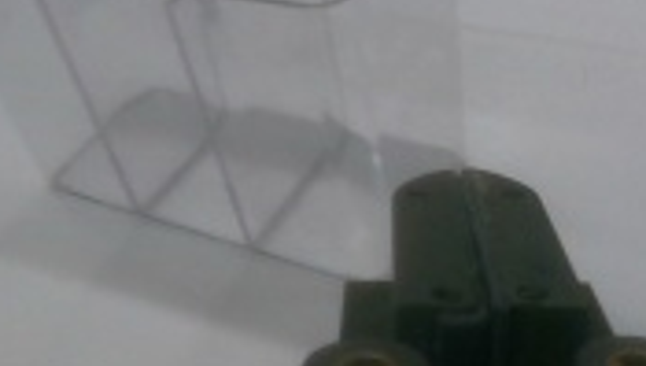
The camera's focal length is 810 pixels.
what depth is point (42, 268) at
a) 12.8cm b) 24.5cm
b
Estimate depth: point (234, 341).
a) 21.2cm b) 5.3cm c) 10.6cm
a
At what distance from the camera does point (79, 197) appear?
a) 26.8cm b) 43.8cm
a
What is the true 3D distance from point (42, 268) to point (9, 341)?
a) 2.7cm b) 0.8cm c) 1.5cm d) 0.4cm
a
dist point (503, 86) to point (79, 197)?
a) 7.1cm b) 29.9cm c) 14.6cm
c
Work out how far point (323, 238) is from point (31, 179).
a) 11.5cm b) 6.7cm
a
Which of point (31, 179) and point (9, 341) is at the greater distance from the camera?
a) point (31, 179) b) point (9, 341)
a
